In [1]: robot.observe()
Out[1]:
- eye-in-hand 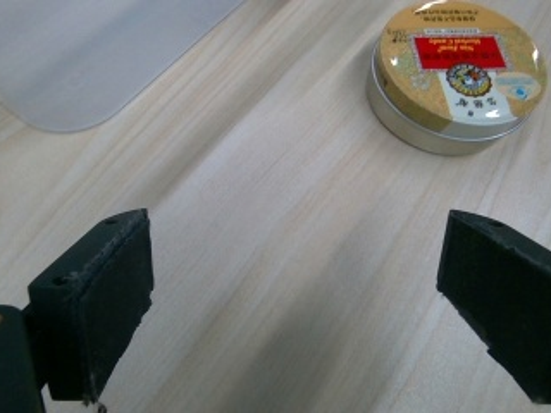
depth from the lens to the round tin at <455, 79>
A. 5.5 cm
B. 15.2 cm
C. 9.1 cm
B
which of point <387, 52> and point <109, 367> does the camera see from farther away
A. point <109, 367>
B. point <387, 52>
B
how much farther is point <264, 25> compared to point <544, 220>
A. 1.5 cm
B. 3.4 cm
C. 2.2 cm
B
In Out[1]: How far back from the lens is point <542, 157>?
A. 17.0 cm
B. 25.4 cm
A
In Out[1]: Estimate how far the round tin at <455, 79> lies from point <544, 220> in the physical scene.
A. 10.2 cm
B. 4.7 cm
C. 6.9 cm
C
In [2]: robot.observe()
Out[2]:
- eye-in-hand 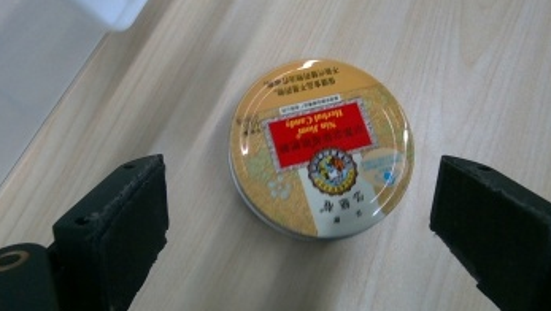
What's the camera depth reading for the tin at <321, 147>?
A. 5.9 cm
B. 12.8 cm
B
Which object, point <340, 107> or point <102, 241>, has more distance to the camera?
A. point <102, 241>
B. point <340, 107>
B
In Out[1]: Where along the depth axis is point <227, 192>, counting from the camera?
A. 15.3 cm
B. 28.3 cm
A
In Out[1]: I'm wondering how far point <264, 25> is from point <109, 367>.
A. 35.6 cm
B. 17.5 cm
B
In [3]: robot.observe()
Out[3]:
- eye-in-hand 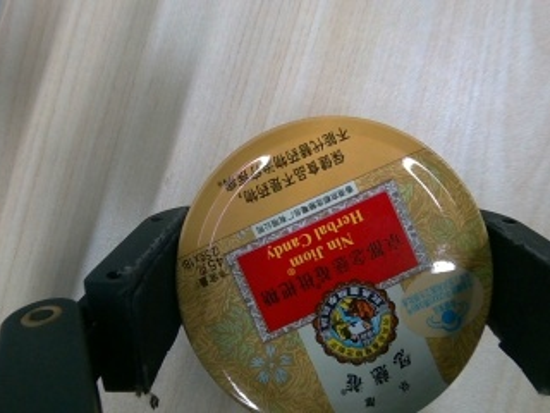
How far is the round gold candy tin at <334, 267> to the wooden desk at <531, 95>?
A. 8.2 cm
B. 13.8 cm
A
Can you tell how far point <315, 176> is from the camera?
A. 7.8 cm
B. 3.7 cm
A
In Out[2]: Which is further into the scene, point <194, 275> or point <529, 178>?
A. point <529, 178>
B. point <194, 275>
A
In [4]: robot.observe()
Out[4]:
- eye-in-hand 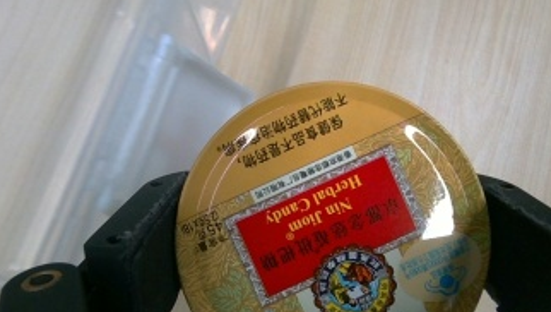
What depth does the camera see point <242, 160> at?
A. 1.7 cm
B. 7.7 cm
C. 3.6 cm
B
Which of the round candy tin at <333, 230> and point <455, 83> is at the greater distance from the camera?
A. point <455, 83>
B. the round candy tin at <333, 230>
A
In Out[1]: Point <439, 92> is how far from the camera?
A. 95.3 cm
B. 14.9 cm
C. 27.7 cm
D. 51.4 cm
B
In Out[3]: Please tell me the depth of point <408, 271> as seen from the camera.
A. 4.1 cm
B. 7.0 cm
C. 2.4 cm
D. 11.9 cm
B
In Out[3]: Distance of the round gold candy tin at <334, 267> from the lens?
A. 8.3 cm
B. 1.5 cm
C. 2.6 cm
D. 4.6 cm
A
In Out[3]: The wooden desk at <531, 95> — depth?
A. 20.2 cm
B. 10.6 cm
B
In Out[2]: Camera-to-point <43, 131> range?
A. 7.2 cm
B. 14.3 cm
B
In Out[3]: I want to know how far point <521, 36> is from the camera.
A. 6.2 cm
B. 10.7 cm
B
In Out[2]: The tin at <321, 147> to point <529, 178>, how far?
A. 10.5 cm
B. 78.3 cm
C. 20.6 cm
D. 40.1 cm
A
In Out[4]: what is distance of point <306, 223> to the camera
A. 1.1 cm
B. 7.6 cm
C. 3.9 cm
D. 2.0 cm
B
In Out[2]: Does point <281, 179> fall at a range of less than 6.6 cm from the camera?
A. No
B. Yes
A
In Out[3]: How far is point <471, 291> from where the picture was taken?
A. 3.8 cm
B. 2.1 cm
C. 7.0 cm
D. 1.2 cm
C
